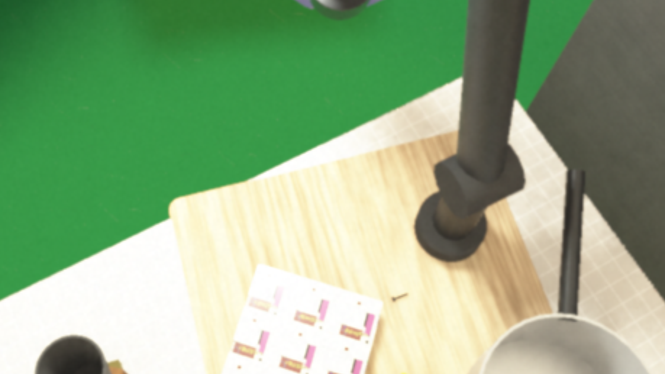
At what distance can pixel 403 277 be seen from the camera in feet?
3.382

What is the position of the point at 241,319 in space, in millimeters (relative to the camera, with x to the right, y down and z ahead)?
(-109, 158, 965)

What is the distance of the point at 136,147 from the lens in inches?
81.75

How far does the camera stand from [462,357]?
39.29 inches

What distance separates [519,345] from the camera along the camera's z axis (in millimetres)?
1004

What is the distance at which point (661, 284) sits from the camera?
4.529ft

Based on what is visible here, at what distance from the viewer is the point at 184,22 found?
2.229 meters

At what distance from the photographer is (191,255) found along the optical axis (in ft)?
3.357

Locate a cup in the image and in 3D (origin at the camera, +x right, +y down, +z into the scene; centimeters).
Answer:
(73, 373), at (-28.4, 20.3, 88.0)

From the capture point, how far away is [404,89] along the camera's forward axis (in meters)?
2.191
